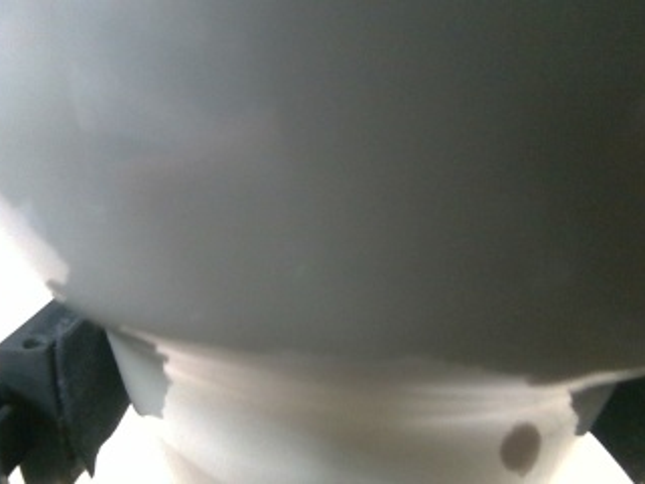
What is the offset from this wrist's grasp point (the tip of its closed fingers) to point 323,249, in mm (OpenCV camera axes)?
(-3, -8, -67)

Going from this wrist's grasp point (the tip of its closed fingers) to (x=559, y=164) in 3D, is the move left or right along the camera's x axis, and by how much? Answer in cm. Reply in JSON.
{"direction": "right", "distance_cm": 2.0}

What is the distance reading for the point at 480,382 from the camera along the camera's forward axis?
55mm

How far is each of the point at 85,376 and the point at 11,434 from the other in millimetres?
12

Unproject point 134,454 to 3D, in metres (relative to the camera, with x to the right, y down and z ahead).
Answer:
(-0.074, 0.084, 0.166)

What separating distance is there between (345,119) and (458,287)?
0.84 inches

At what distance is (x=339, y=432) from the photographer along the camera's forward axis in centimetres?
6.2

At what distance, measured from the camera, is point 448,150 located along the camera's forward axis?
0.042m

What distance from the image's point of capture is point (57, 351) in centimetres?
6.4

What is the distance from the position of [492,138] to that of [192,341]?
43 mm

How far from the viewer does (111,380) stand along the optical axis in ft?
0.252

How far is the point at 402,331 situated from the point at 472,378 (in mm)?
13

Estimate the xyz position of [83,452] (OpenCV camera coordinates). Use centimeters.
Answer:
(-3.9, 3.5, 6.9)

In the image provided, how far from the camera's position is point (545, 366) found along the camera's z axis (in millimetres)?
55

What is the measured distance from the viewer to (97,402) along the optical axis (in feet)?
0.238

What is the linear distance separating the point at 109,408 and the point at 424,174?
6.9 centimetres

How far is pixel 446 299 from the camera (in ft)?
0.157

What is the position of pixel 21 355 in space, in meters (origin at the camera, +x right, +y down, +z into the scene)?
(-0.045, 0.017, 0.063)

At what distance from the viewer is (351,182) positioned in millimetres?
43

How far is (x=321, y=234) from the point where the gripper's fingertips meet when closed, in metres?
0.068
